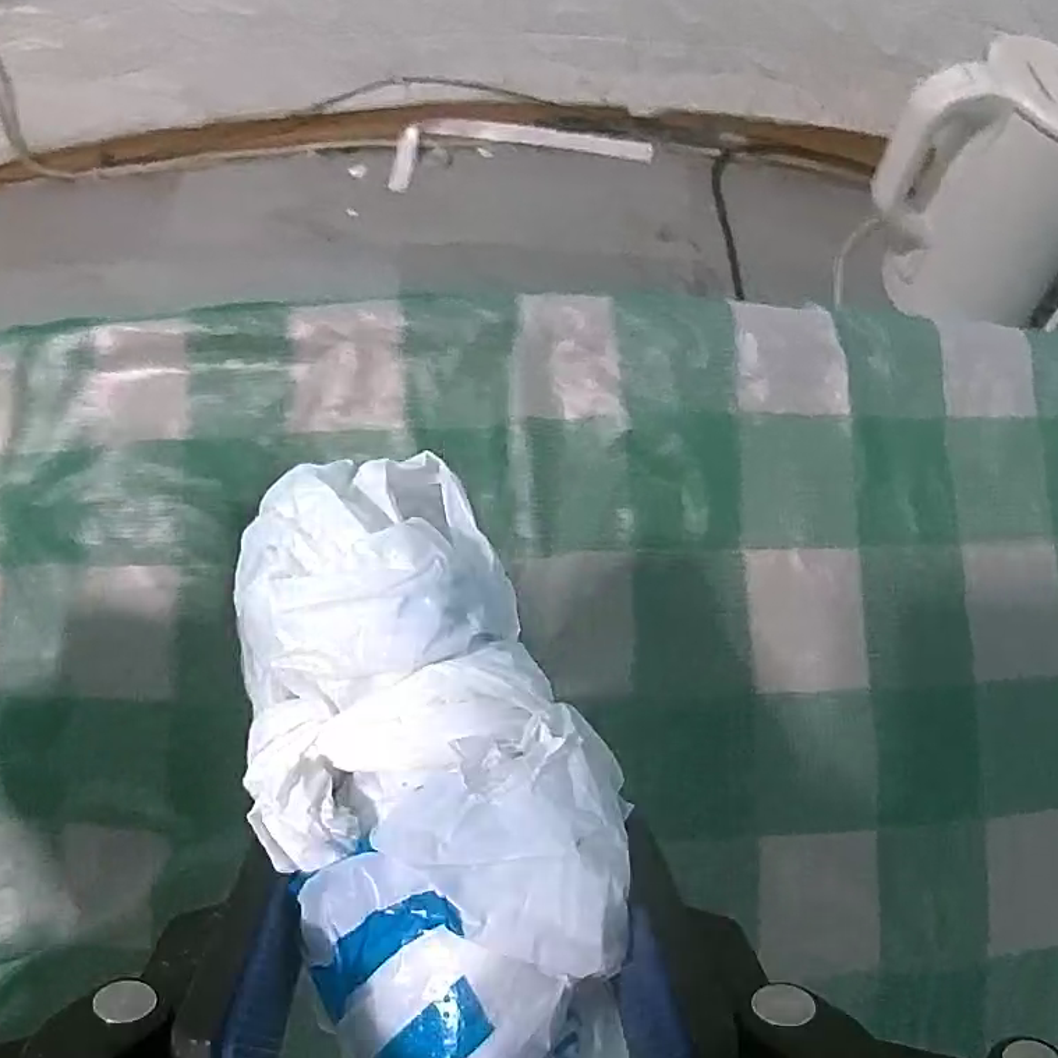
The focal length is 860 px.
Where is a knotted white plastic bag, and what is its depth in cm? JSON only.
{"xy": [446, 809], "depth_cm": 9.4}
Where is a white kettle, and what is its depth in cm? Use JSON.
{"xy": [1004, 155], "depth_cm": 42.3}
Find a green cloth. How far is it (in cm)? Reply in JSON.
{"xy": [926, 626], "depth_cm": 19.4}
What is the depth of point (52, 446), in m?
0.225
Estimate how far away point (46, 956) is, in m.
0.200
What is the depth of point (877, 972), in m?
0.176
